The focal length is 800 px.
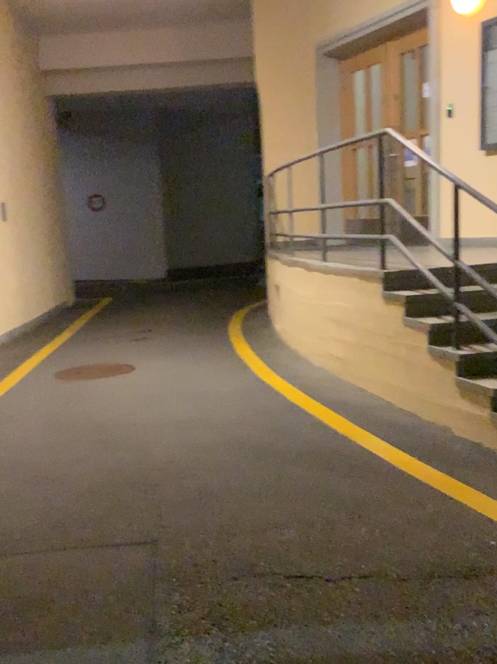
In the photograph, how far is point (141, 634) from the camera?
272 cm

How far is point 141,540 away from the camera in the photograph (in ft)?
11.3

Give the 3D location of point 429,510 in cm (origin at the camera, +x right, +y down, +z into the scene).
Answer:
(83, 82, 363)

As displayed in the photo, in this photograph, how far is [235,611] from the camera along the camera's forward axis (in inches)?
112

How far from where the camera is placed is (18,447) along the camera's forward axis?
15.9 feet

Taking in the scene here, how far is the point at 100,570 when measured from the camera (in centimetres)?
318

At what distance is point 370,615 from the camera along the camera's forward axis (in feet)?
9.13

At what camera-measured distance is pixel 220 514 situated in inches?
145

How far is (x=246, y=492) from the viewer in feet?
13.0

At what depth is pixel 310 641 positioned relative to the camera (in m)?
2.64
